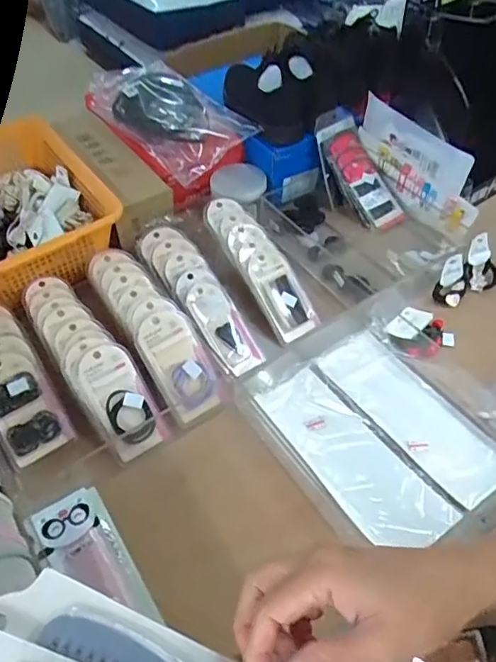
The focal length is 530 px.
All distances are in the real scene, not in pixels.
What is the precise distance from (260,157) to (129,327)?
40.0 centimetres

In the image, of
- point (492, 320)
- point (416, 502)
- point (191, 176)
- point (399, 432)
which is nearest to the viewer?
point (416, 502)

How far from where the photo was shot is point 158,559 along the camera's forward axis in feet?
1.88

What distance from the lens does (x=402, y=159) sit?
0.90m

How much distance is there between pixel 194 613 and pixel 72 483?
205 mm

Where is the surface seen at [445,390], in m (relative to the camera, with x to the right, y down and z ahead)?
(0.257, 0.078, 0.688)

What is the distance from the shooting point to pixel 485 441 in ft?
2.10

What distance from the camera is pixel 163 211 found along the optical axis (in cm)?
84.3

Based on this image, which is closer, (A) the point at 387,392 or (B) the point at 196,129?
(A) the point at 387,392

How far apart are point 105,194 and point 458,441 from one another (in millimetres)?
610

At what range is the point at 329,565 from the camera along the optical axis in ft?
0.93

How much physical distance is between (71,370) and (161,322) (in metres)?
0.12

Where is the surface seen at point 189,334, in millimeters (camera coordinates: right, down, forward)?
(-74, 4, 665)

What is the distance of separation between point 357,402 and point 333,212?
0.38m

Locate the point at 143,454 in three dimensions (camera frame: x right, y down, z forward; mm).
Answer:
(-128, 152, 649)

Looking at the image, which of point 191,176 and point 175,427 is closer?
point 175,427

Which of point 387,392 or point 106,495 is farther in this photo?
point 387,392

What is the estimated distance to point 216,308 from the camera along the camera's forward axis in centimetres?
73.9

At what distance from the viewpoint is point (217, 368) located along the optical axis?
677mm

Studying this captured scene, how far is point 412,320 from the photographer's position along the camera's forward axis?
2.580 ft

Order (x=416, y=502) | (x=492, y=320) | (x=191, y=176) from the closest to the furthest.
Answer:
(x=416, y=502) < (x=492, y=320) < (x=191, y=176)

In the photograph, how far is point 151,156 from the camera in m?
0.85

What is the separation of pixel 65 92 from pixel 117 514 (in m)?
0.73
